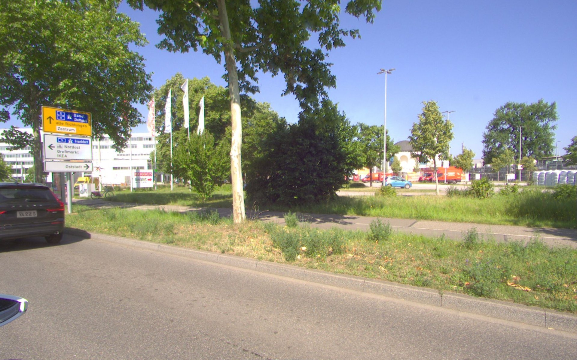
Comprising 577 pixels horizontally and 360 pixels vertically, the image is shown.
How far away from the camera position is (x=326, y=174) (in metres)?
15.0

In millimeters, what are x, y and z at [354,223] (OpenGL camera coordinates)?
(2345, -1323, -10597)

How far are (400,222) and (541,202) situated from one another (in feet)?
16.5

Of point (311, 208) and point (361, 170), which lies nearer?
point (311, 208)

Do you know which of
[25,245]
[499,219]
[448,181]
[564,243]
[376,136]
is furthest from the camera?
[448,181]

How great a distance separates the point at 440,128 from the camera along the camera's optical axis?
19324 mm

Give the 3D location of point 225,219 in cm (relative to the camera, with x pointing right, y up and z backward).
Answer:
(-237, -123, -1105)

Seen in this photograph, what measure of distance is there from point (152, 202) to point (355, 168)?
569 inches

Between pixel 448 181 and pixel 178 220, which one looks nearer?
pixel 178 220

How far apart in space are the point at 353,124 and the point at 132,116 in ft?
39.1

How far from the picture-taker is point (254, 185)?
17.0 metres

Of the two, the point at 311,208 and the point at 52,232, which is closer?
the point at 52,232

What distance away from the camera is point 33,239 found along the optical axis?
8.55 metres

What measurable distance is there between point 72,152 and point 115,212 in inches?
153

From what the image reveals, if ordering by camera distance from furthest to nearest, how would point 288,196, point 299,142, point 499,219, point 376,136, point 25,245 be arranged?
point 376,136 → point 288,196 → point 299,142 → point 499,219 → point 25,245

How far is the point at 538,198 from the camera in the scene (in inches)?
421

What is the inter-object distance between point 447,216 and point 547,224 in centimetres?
279

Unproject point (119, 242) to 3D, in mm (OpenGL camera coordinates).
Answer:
(-4542, -1471, -7908)

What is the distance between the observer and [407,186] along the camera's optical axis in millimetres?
36303

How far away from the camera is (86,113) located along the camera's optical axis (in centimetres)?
1486

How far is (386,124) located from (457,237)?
88.2 ft

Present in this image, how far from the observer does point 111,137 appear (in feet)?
53.4

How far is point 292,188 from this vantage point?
15682 mm
